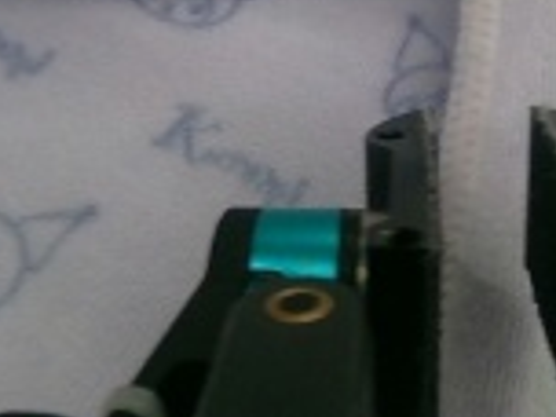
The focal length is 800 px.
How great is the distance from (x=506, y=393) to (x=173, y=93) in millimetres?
65

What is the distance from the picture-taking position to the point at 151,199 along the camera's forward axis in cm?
11.4

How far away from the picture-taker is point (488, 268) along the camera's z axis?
10.1 cm

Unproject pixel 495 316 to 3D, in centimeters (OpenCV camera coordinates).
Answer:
(2.7, 1.4, 9.8)

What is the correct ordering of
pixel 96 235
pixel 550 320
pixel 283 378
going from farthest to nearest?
pixel 96 235
pixel 550 320
pixel 283 378

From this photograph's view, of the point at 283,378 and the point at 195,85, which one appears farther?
the point at 195,85

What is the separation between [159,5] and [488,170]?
0.204 ft

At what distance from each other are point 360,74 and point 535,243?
4.3cm

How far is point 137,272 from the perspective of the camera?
0.353 feet

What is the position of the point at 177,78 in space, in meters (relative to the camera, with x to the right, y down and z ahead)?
(-0.015, -0.020, 0.125)

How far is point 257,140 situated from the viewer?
0.12m

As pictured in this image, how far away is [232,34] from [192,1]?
10 mm

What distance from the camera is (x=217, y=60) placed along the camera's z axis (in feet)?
0.41

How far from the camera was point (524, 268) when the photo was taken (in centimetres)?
10.0

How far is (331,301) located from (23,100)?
0.07 meters

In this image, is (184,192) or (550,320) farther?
(184,192)

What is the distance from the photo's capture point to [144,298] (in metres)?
0.11

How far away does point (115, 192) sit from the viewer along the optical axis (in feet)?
0.38

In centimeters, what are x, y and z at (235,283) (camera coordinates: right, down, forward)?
(-0.4, 0.7, 7.8)

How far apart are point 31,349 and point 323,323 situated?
0.170ft

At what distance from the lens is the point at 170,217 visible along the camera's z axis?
4.41 inches

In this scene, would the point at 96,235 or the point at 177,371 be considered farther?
the point at 96,235

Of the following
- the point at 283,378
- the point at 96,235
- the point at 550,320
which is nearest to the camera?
the point at 283,378
